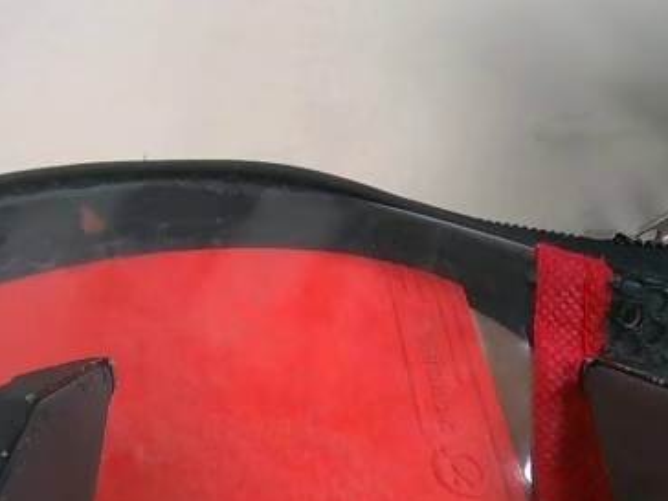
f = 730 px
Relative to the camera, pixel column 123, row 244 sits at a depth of 5.4 inches.
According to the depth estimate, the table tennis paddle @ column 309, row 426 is 4.5 inches from the camera.
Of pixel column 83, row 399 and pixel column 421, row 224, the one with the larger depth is pixel column 421, row 224.
